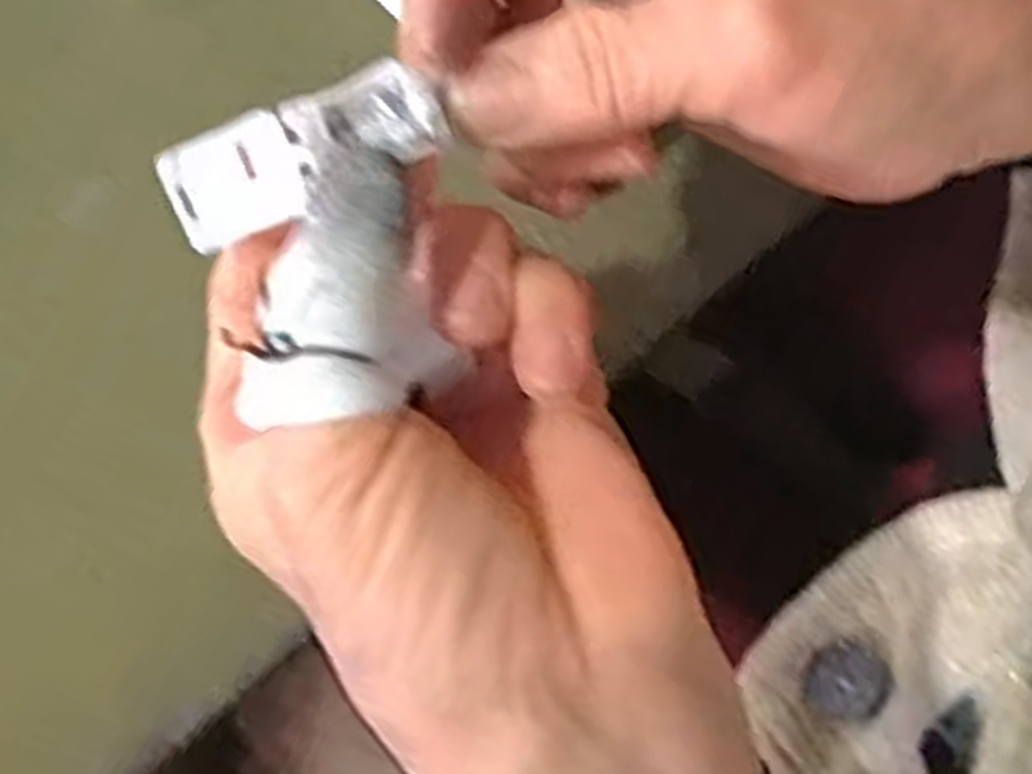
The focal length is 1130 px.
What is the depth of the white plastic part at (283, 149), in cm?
21.1
